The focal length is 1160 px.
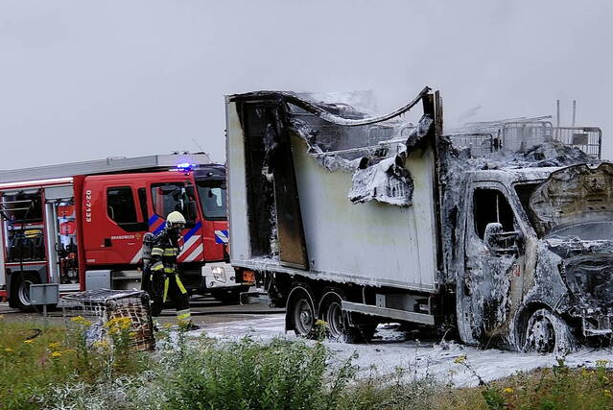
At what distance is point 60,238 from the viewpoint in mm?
24405

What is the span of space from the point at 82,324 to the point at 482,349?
173 inches

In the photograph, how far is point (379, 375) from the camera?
1114 centimetres

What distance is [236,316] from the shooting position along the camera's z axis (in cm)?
2016

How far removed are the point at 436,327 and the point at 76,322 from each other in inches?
165

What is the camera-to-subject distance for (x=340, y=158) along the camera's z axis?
48.2 feet

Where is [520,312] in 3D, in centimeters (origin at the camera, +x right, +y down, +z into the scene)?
(221, 111, 1198)

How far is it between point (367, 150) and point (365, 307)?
197 centimetres

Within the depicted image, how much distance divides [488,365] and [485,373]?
497 millimetres

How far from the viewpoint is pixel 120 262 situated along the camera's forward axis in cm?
2318

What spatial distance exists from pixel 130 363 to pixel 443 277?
11.9 ft

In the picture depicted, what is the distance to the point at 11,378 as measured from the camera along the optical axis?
12284mm

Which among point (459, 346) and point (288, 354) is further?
point (459, 346)

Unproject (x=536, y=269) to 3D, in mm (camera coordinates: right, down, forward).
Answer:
(2328, 650, 11719)

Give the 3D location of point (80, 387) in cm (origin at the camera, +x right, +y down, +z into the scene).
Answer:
(-225, 181, 1141)

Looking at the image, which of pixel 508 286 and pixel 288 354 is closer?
pixel 288 354

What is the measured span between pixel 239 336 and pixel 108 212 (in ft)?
26.3

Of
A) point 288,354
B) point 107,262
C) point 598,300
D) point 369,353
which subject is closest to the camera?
point 288,354

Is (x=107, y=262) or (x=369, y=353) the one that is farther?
(x=107, y=262)

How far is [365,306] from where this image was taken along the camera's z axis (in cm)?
1448

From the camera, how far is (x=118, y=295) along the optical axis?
13.3m

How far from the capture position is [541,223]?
12034mm

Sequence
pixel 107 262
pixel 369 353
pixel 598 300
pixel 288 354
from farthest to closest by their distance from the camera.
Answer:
pixel 107 262
pixel 369 353
pixel 598 300
pixel 288 354
